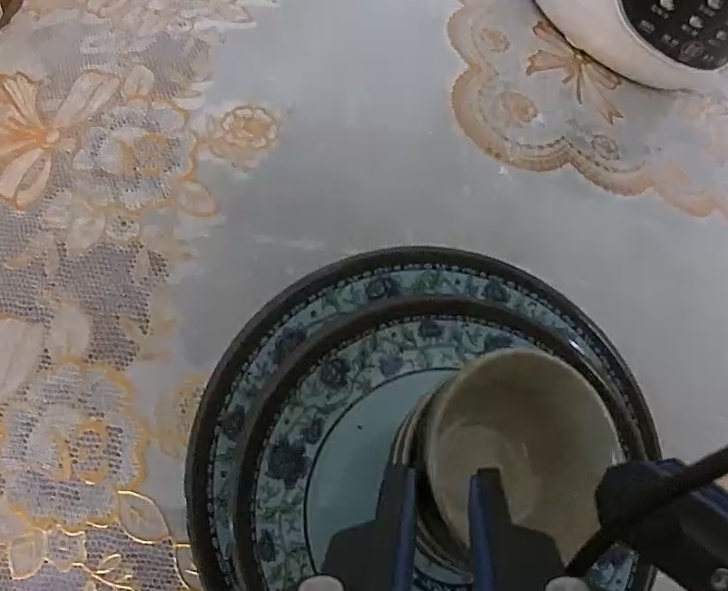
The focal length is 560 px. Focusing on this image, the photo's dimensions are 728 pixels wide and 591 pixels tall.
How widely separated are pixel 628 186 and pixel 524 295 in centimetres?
12.2

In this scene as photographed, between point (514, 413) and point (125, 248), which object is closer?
point (514, 413)

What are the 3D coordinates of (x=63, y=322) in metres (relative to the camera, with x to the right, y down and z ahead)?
(-0.111, 0.008, 0.183)

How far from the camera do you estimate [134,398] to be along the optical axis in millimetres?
179

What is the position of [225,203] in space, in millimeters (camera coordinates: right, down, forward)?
(-56, -37, 217)

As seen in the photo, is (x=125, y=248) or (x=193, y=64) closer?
(x=125, y=248)

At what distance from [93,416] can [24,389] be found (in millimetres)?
29

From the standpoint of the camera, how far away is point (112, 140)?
217mm

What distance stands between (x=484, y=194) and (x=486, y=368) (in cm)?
13.2

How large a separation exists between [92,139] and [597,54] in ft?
0.95

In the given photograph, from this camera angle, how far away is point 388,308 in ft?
0.62

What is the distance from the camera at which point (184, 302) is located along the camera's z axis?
0.20 meters

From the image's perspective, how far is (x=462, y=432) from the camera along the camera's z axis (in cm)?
14.3

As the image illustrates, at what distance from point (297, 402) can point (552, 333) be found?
0.327 ft

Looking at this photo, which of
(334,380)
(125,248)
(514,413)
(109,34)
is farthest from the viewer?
(109,34)

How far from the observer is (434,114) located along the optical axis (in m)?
0.26

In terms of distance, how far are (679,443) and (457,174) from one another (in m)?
0.16

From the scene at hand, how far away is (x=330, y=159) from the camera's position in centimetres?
23.6

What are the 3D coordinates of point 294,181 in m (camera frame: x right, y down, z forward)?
(-0.029, -0.048, 0.228)

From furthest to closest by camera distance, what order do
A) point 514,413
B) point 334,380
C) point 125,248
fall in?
point 125,248
point 334,380
point 514,413

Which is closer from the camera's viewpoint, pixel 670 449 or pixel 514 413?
pixel 514 413

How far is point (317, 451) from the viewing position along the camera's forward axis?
170 millimetres

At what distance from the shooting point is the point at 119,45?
0.782 ft
